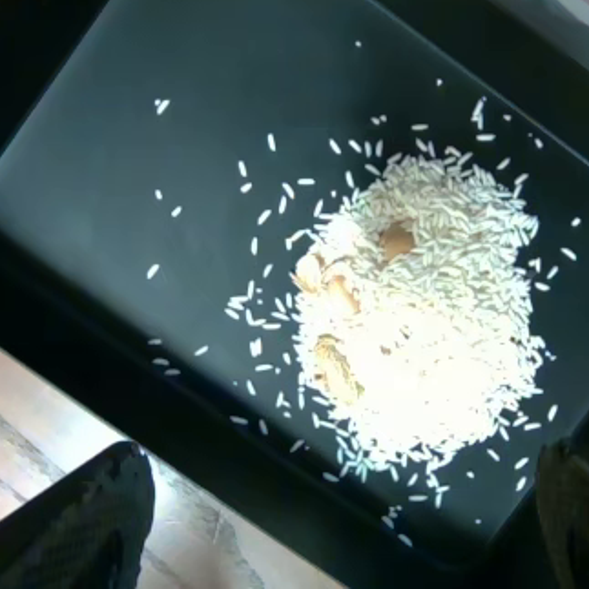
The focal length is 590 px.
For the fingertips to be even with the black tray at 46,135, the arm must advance 15.3cm.
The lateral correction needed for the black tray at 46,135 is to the left.
